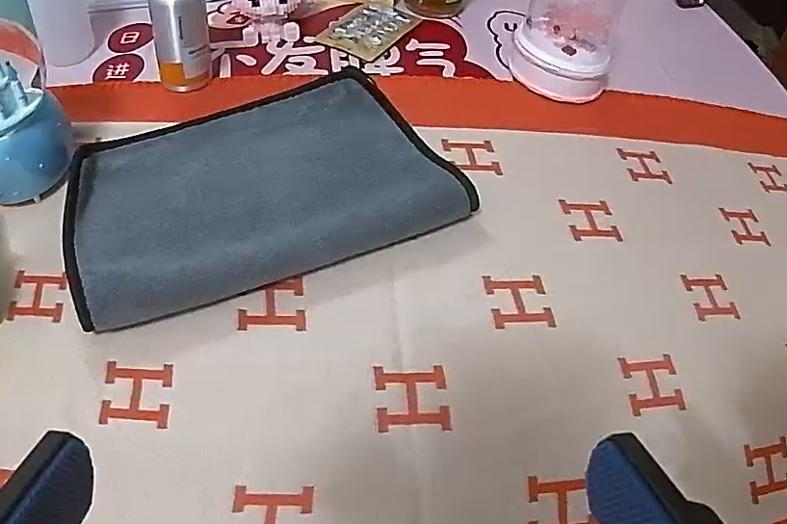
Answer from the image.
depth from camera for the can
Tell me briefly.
It's roughly 47.3 centimeters from the lens.

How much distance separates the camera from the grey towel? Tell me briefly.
Looks like 43.5 centimeters.

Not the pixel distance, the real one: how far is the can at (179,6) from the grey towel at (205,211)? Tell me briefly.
~19.6 centimeters

